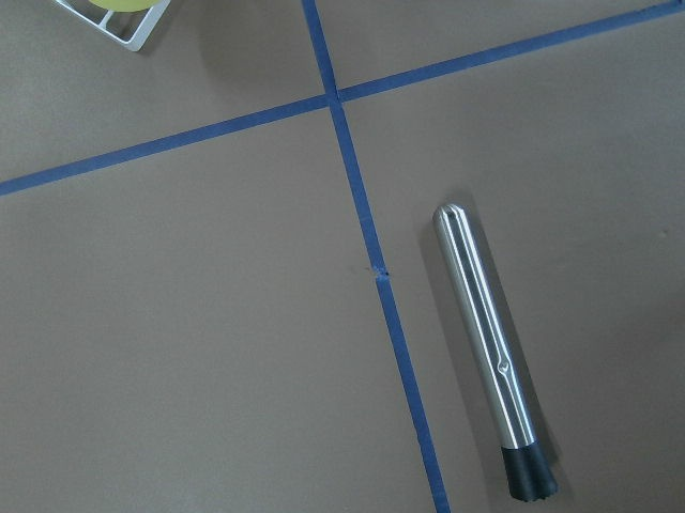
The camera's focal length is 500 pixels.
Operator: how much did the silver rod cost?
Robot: can't tell from the photo
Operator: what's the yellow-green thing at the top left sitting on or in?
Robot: a white frame or rack
Operator: From the camera, how far is the muddler at 488,342?
Robot: 13.5 inches
Operator: The spot at pixel 454,215 is how far from the camera?
Robot: 13.7 inches
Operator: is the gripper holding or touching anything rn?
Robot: No gripper is visible in the frame, and nothing appears to be held.
Operator: How far does the camera sit from the spot at pixel 420,259?
Robot: 14.4 inches
